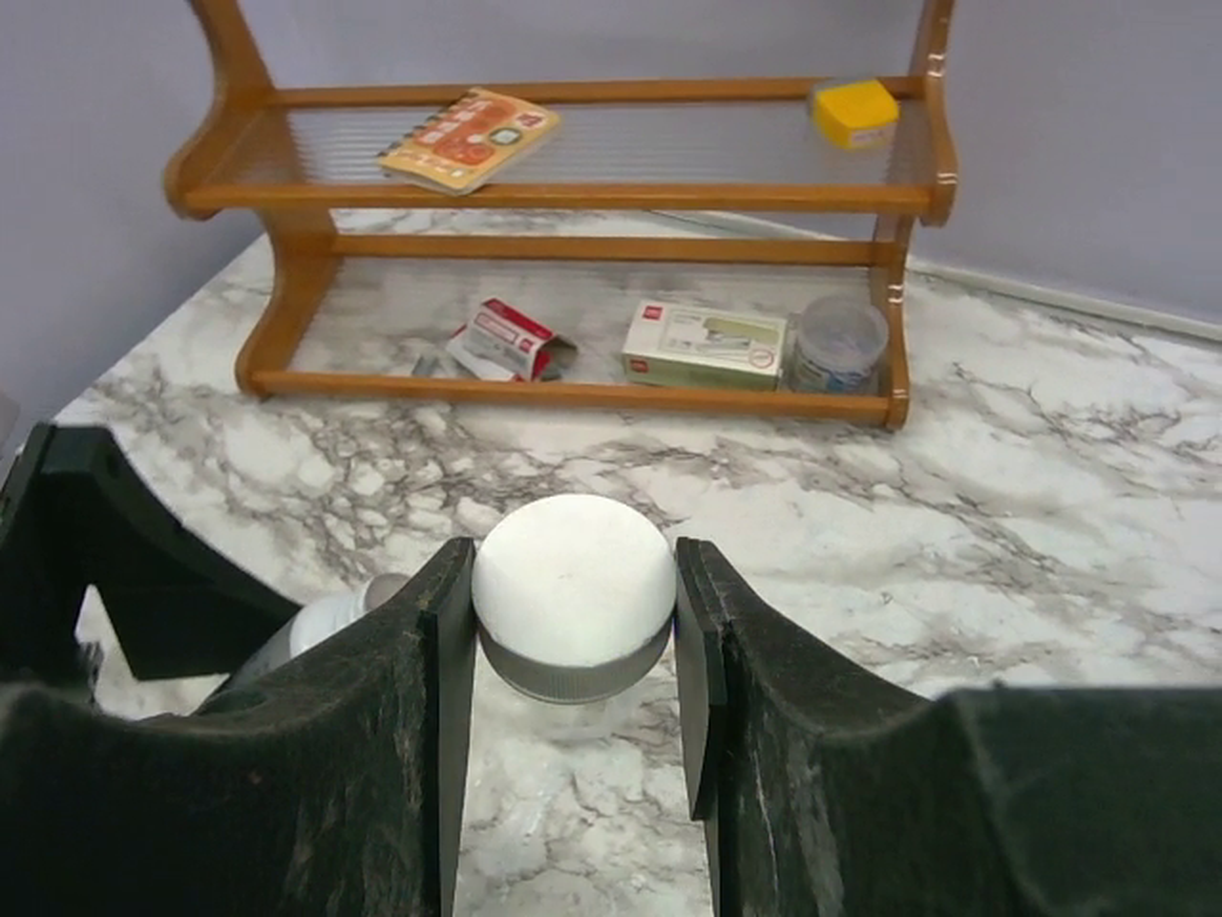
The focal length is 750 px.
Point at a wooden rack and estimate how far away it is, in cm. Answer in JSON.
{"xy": [287, 153], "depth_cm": 52.6}
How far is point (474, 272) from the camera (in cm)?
65.2
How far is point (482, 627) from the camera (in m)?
0.135
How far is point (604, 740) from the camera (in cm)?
41.3
